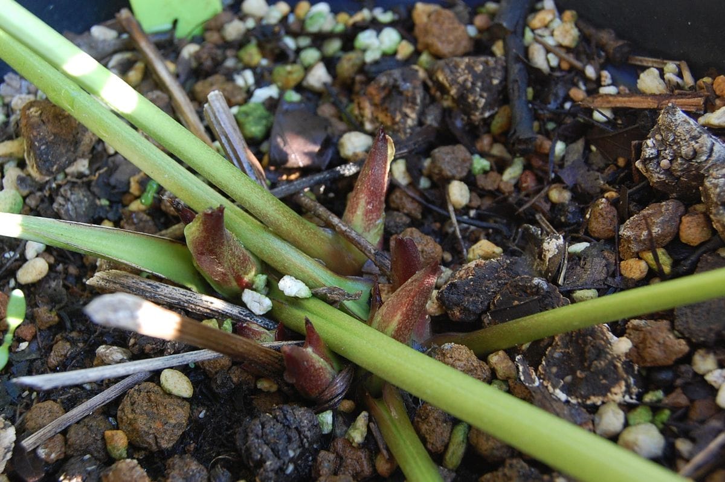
what depth is the volcanic rock chunk located at (587, 368) at
Use a full sentence.
=> In this image, the depth of the volcanic rock chunk located at (587, 368) is roughly 19.6 centimetres.
Range to the white pebble located at (643, 440)? Use a full sentence.
=> From where the picture was taken, the white pebble located at (643, 440) is about 18.2 centimetres away.
Which is further into the scene, the small stick located at (122, 368) or the reddish purple bud located at (371, 191)? Use a full sentence.
=> In this photo, of the small stick located at (122, 368) and the reddish purple bud located at (371, 191), the more distant one is the reddish purple bud.
At what distance from the camera does the dry twig located at (164, 75) appear? Use a full sentence.
=> The camera depth at the dry twig located at (164, 75) is 26.8 centimetres.
Camera-to-pixel (313, 148) range? Use a full sentence.
=> Looking through the camera, pixel (313, 148) is about 25.7 centimetres away.
Answer this for the image: pixel (283, 82) closer to the camera than pixel (354, 348)? Answer yes or no.
=> No
